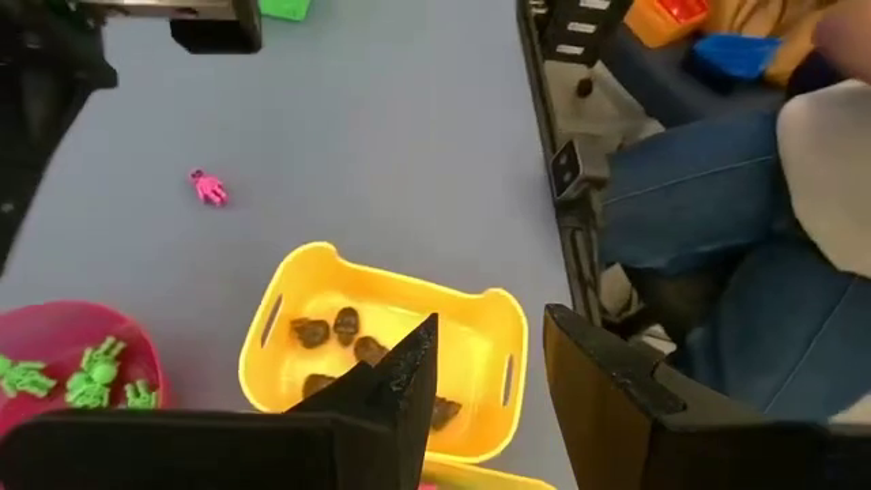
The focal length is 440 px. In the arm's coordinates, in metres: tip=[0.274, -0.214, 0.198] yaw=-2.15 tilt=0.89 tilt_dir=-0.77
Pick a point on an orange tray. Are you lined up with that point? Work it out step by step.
Orange tray: at (319, 285)
Going straight down, the gripper lands at: (382, 434)
Error right in the picture ≈ -0.051 m
Error up in the picture ≈ 0.089 m
Picture right, in the arm's axes = (cos(yaw), sin(yaw)) = (cos(-2.15), sin(-2.15)) = (-0.547, -0.837)
Picture up, in the arm's axes = (-sin(yaw), cos(yaw)) = (0.837, -0.547)
Move = error right · picture right + error up · picture up = -0.051 · (-0.547, -0.837) + 0.089 · (0.837, -0.547) = (0.102, -0.006) m
Goal = tip + move = (0.274, -0.214) + (0.102, -0.006) = (0.376, -0.220) m
Length of the move = √(0.102² + (-0.006)²) = 0.102 m
Lined up (within 0.02 m)? 0.102 ≥ 0.02, so no
